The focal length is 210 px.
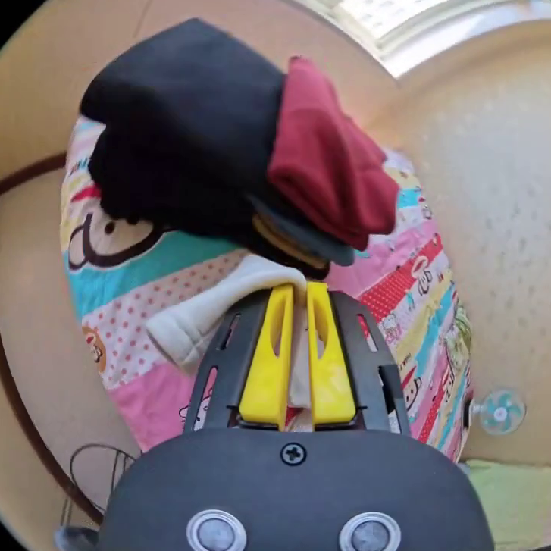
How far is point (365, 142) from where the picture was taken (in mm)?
320

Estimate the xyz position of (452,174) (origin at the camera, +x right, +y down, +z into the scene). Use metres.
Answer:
(1.050, -0.643, 0.936)

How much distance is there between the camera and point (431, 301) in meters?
0.86

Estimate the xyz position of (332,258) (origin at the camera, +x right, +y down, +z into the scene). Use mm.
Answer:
(108, -34, 398)

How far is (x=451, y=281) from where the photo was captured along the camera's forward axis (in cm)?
110.1

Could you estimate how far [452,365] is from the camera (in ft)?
2.91

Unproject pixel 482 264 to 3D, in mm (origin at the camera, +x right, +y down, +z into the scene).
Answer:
(1279, -89, 931)

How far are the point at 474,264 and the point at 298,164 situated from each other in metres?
1.42

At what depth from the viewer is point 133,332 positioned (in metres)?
0.28

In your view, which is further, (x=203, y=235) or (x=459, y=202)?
(x=459, y=202)

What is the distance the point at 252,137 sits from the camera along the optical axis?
0.806ft

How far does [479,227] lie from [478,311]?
1.872ft

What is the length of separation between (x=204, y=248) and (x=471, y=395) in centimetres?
199.9

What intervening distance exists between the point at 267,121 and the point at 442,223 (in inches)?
54.23

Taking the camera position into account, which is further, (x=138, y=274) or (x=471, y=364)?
(x=471, y=364)

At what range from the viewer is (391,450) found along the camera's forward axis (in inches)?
1.57

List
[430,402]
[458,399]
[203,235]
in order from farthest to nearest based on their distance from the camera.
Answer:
1. [458,399]
2. [430,402]
3. [203,235]

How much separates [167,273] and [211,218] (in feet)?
0.38

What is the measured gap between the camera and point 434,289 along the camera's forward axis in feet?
2.97

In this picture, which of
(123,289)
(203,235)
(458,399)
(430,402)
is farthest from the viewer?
(458,399)

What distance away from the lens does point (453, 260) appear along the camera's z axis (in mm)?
1093

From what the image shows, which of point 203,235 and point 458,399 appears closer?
point 203,235

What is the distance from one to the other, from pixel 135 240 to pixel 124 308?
0.11 metres
